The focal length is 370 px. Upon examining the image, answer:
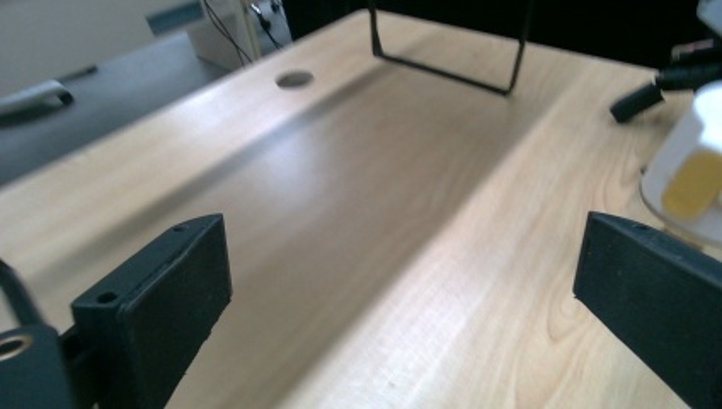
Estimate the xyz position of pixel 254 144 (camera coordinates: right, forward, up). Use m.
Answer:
(-0.121, 0.420, 0.069)

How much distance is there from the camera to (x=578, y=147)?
37.1 cm

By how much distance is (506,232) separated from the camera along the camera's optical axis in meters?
0.301

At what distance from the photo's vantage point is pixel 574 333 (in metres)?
0.239

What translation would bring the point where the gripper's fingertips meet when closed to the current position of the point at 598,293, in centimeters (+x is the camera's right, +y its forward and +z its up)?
(4.9, -2.3, -1.5)

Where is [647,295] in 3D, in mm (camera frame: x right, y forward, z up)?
(61, 78, -19)

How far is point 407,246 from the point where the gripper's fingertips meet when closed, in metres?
0.189

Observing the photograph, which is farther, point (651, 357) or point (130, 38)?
point (130, 38)

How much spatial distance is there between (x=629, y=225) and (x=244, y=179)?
0.348 meters

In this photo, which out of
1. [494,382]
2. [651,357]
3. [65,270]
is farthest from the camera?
[65,270]

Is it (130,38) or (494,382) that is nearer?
(494,382)

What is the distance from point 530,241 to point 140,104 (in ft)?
6.140

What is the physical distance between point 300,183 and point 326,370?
18.7cm

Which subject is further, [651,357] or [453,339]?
[453,339]

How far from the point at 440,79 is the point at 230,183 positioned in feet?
0.970

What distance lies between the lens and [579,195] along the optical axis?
0.326 metres

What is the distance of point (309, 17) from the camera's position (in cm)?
159.5

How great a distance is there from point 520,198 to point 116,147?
0.446 meters

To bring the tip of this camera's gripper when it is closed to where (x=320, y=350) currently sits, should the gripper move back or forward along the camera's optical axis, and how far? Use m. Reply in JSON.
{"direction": "forward", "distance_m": 0.130}

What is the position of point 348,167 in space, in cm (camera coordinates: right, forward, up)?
(-1.3, 37.5, 3.8)

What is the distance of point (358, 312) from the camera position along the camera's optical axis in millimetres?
260

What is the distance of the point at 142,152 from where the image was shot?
0.425m

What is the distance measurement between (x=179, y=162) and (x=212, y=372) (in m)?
0.253

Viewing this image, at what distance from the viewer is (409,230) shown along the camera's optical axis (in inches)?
12.23

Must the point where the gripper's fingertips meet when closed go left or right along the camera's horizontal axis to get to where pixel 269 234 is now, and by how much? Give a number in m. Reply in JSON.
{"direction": "left", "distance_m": 0.089}

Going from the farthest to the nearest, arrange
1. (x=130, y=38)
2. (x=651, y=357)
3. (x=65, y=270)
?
(x=130, y=38) → (x=65, y=270) → (x=651, y=357)

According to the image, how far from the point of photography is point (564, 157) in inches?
14.24
